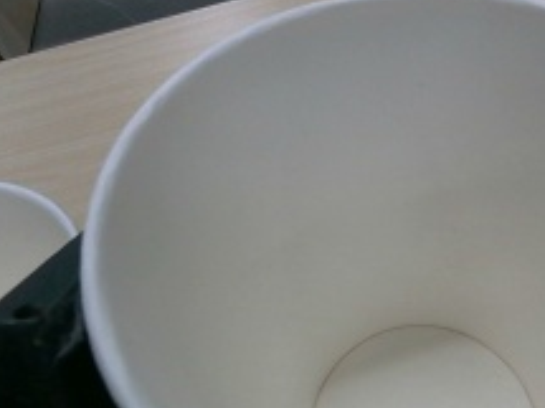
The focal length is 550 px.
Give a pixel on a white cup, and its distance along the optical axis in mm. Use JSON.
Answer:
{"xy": [460, 249], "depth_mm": 124}

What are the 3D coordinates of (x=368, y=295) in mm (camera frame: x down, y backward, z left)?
(23, -140, -25)

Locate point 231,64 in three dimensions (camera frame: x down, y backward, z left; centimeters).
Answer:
(-2.3, -9.0, 0.6)

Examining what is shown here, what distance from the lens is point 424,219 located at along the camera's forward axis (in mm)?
120

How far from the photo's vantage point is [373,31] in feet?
0.308

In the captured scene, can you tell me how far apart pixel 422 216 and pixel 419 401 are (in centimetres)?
5.0

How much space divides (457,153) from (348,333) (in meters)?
0.063

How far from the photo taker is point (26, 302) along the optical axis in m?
0.071

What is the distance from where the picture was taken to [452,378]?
138mm

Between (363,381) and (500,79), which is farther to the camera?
(363,381)

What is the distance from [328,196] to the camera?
11.2 centimetres

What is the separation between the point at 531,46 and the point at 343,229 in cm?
5.5

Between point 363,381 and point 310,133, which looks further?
point 363,381

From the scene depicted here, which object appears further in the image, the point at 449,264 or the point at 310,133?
the point at 449,264

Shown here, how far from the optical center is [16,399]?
0.069 meters

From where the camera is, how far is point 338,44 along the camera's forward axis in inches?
3.72

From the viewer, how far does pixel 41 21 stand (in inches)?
69.32

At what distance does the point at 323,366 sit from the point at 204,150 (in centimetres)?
7.7
